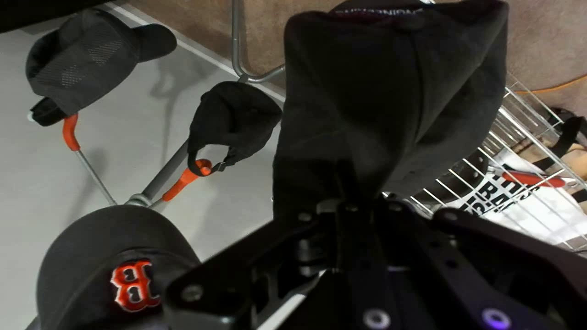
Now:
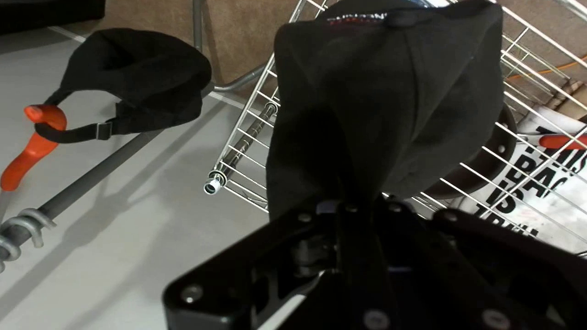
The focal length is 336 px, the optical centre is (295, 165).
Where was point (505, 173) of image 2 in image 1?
[472, 195]
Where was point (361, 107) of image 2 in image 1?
moved
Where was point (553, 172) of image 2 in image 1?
[507, 197]
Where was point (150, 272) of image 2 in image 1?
[206, 238]
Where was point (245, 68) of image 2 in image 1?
[271, 56]
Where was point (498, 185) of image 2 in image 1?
[466, 201]
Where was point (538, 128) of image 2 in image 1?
[503, 165]
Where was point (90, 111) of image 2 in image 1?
[142, 92]
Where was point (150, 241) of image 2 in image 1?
[203, 214]
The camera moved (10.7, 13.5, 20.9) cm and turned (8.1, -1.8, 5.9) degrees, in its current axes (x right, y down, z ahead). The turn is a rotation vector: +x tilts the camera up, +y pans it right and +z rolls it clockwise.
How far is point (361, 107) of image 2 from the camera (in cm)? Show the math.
In image 1: it moved, so can't triangulate
Depth ≈ 14.3 cm
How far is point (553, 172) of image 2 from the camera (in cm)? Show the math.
In image 1: (507, 197)
Lens distortion: small
Corrected for the turn = (507, 197) rotated by (-8.1, 1.8, -5.9) degrees = (531, 223)
Shift in y = 223 - 172 = 51 px
Pixels from centre = 223 - 165 = 58 px
Depth = (focal length · move down - pixels from centre · move ahead) / shift = (336 · 13.5 - 58 · 20.9) / 51 = (4536 - 1212.2) / 51 = 3323.8 / 51 = 65.2 cm
